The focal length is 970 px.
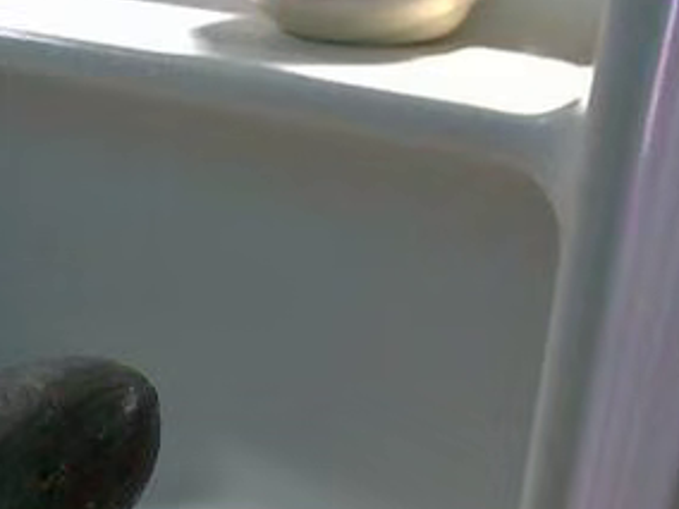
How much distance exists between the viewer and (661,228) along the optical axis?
0.182 meters

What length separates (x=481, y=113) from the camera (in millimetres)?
203

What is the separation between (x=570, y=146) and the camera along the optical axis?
0.636 feet

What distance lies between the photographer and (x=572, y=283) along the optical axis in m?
0.195

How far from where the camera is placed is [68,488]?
8.2 centimetres

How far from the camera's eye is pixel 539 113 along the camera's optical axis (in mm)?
197

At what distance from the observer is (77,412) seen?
0.282 feet

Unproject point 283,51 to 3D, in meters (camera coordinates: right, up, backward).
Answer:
(-0.014, 0.048, -0.236)

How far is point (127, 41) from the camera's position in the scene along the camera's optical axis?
0.245 meters

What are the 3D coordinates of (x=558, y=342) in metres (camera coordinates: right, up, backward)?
(0.046, -0.019, -0.202)

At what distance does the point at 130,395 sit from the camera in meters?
0.095

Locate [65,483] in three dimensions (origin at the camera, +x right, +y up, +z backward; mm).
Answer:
(-24, -20, -82)
